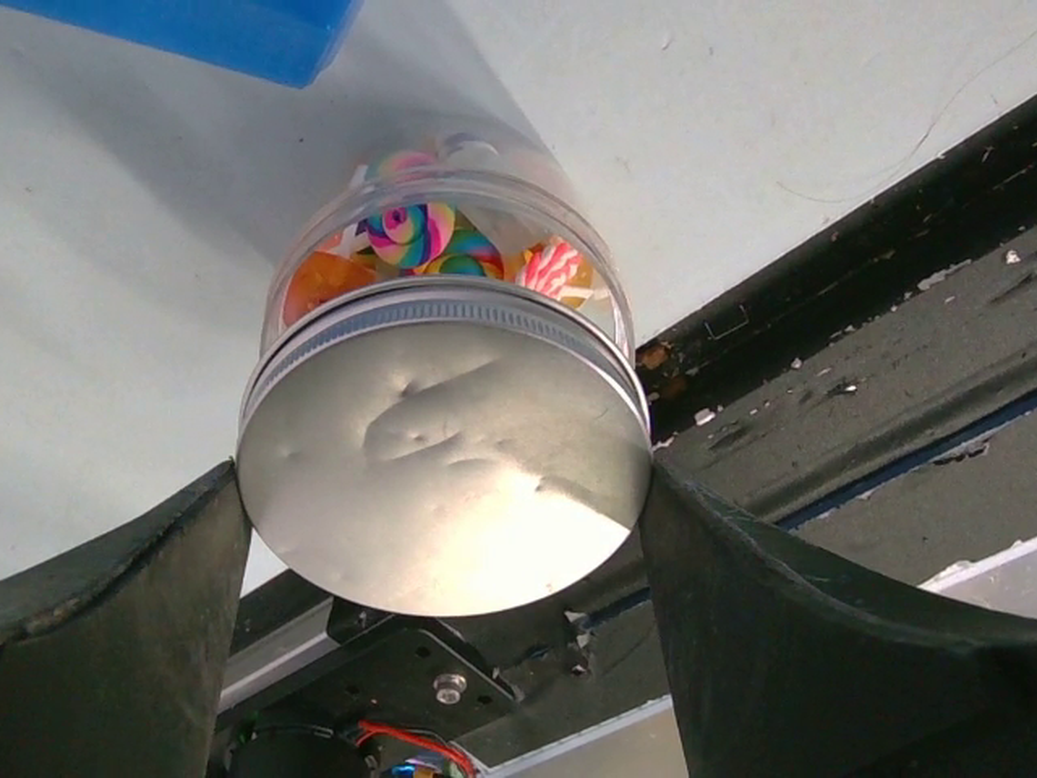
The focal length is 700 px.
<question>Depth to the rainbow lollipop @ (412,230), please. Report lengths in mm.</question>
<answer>Around 155 millimeters.</answer>
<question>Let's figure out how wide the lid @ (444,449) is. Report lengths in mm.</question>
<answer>75 millimeters</answer>
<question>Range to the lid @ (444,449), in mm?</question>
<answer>Somewhere near 128 millimeters.</answer>
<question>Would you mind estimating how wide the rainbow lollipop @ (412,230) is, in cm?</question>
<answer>Probably around 1.9 centimeters.</answer>
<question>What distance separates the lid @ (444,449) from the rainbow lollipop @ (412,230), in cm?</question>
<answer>Around 5.4 centimeters, point to point.</answer>
